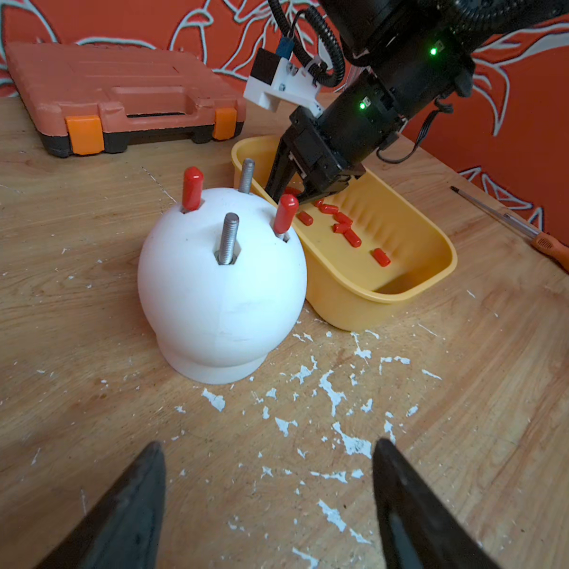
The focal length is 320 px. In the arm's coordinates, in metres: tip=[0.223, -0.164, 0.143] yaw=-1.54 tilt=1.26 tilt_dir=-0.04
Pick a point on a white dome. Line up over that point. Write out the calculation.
White dome: at (222, 295)
Where the gripper would land: (217, 532)
Offset right in the image ≈ -0.017 m
Offset up in the image ≈ 0.087 m
Image right, in the arm's axes = (cos(yaw), sin(yaw)) = (cos(-1.54), sin(-1.54)) = (0.031, -1.000)
Image up, in the arm's axes = (-sin(yaw), cos(yaw)) = (1.000, 0.031)
Move = offset right × image right + offset up × image up = -0.017 × (0.031, -1.000) + 0.087 × (1.000, 0.031) = (0.086, 0.020) m
Goal = tip + move = (0.223, -0.164) + (0.086, 0.020) = (0.309, -0.144) m
Distance to move = √(0.086² + 0.020²) = 0.088 m
Lined up before the move (within 0.02 m)? 0.088 ≥ 0.02, so no
